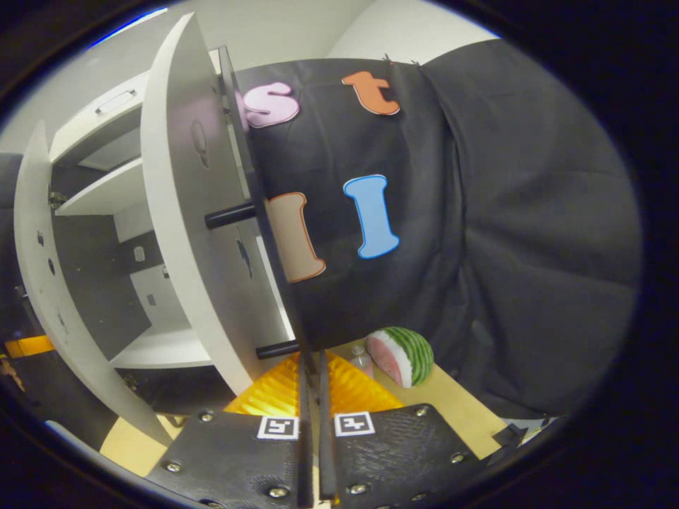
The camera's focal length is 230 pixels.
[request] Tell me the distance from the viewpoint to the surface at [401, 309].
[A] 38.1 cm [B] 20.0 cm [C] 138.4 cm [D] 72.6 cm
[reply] D
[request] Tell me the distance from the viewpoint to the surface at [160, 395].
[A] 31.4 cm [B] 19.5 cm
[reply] A
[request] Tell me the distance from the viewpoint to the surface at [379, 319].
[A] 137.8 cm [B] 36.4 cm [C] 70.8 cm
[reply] C
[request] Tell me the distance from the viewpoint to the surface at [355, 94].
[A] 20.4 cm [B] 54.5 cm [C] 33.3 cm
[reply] B
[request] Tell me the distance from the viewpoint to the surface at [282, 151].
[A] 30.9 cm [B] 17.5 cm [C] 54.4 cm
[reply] C
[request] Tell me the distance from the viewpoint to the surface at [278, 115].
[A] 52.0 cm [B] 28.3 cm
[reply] A
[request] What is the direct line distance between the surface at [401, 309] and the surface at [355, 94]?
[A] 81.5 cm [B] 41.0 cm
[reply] A
